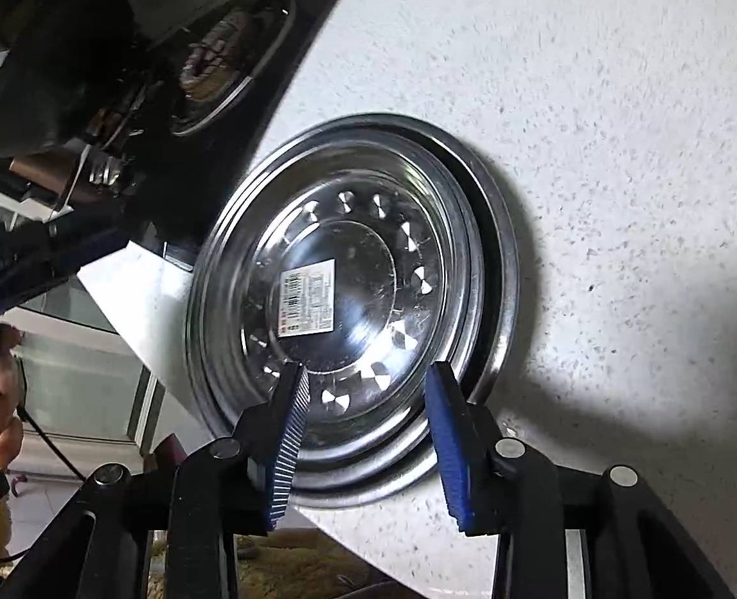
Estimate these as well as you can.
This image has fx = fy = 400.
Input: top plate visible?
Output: Yes
